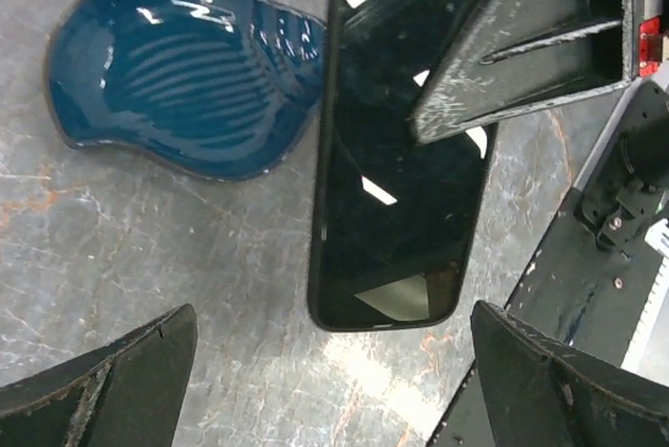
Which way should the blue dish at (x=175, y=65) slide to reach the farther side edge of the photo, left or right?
right
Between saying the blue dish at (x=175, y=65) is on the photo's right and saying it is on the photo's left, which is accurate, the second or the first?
the second
